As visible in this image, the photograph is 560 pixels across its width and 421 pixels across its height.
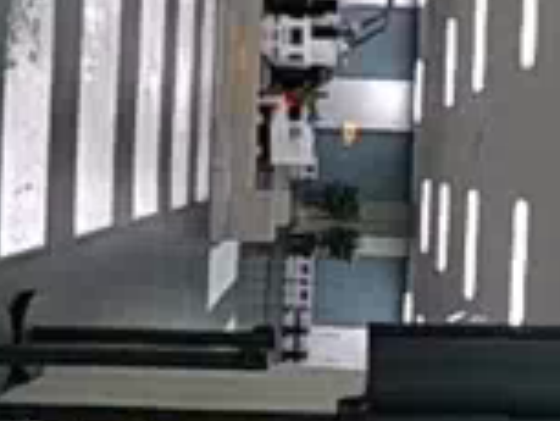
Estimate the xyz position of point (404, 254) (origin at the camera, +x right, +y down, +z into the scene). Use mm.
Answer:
(1822, 634, 11454)

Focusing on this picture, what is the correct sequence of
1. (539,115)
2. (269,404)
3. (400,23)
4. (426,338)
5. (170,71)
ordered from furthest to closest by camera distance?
(400,23), (539,115), (170,71), (269,404), (426,338)

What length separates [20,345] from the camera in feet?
8.054

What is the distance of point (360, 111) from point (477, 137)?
3.305 m

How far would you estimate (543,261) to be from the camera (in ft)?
18.425

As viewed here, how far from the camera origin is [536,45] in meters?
5.946

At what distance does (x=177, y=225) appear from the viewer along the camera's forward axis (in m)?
5.154

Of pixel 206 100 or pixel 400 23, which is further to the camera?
pixel 400 23

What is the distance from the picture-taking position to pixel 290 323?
446.63 inches

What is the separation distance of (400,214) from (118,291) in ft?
25.998

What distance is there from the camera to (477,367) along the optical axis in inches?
66.43

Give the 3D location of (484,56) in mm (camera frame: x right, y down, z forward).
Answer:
(2087, -1563, 7835)

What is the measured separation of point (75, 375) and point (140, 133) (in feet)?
5.848

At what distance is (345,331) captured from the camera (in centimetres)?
1163.6

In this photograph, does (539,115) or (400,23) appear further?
(400,23)

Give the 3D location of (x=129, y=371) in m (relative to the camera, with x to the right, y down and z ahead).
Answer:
(-0.470, 0.510, 2.601)

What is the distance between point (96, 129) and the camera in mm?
3406

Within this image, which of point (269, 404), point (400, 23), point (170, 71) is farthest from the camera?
point (400, 23)

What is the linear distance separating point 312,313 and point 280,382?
908.1 centimetres

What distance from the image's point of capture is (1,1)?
7.883 ft

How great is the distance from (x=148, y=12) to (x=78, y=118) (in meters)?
1.193

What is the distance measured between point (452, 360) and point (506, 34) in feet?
18.945

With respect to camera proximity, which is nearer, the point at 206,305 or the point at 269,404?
the point at 269,404
